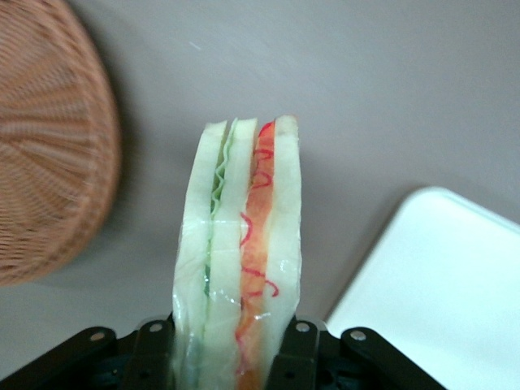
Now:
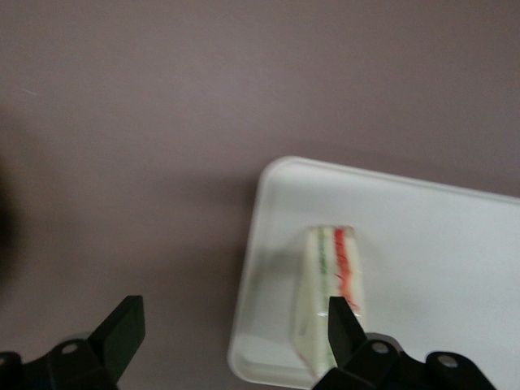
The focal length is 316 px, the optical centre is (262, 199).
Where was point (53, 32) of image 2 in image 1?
out of view
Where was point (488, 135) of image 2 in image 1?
out of view
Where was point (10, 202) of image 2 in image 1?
[143, 159]
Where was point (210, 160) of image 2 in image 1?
[358, 172]
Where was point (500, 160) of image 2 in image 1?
out of view
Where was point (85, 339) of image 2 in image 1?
on the gripper
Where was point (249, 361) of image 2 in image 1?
hidden
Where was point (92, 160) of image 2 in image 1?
hidden
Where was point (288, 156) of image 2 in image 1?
[435, 189]
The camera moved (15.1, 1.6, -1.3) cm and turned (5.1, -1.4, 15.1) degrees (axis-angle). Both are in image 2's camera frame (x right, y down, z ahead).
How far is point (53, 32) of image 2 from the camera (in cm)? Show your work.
In image 1: out of view, so can't triangulate
Estimated depth: about 29.8 cm
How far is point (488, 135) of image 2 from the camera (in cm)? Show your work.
In image 1: out of view, so can't triangulate
Estimated depth: about 32.8 cm
